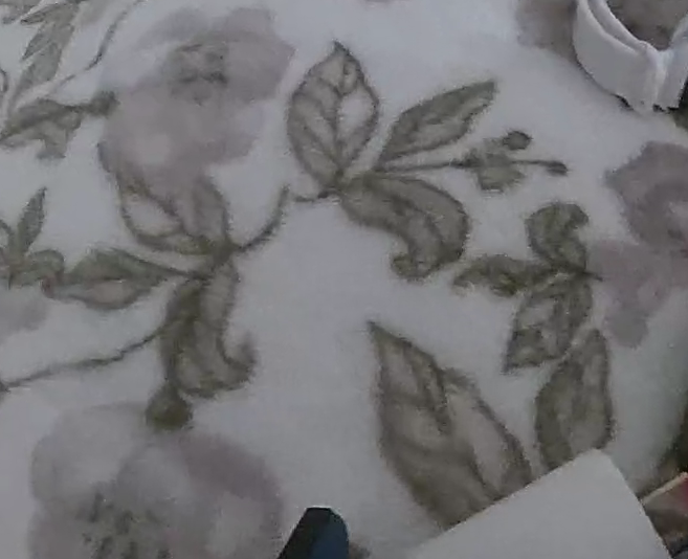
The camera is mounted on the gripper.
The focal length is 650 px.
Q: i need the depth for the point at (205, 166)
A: 17.5 cm
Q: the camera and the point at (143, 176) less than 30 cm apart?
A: yes
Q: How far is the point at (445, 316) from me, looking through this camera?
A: 14.6 cm
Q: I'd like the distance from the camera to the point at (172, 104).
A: 18.8 cm
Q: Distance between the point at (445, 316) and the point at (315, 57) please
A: 9.0 cm
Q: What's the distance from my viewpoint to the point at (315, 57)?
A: 18.5 cm
